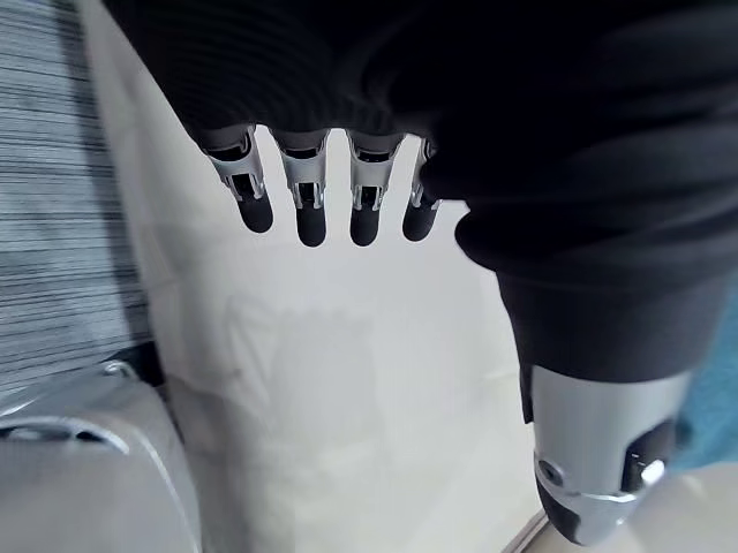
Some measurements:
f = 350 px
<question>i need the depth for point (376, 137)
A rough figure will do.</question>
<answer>The depth is 10 cm.</answer>
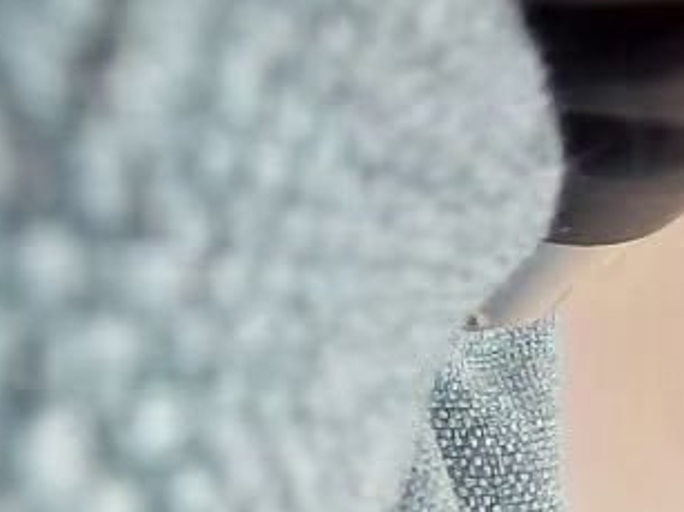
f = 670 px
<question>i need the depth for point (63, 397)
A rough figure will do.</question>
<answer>The depth is 5 cm.</answer>
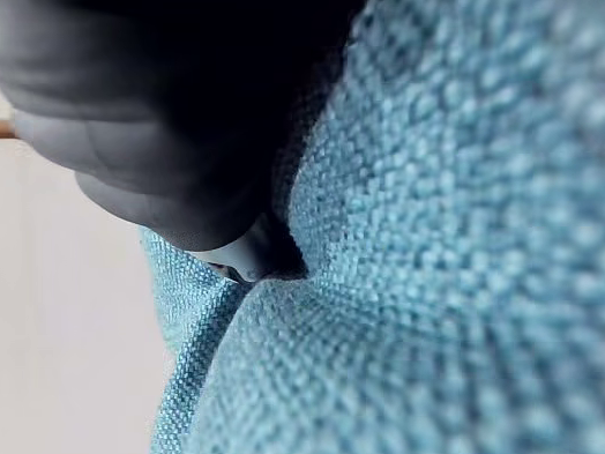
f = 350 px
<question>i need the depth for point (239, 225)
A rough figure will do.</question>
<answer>The depth is 7 cm.</answer>
